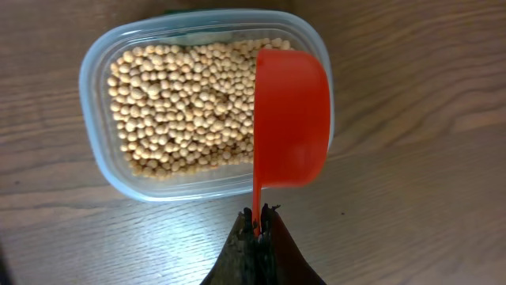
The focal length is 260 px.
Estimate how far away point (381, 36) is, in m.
0.250
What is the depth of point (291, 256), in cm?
6.4
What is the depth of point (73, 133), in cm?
22.0
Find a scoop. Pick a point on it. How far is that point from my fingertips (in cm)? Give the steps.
Where the fingertips would meet: at (250, 235), depth ≈ 9.5 cm
Scoop: at (292, 98), depth ≈ 9.4 cm
Ahead = object depth - fingertip depth = 9.4 - 9.5 = -0.1 cm
Right of the fingertips ≈ 1.6 cm
Down from the fingertips ≈ -5.0 cm
Distance = sqrt(ahead^2 + right^2 + down^2) = sqrt((-0.1)^2 + 1.6^2 + (-5.0)^2) = 5.3 cm
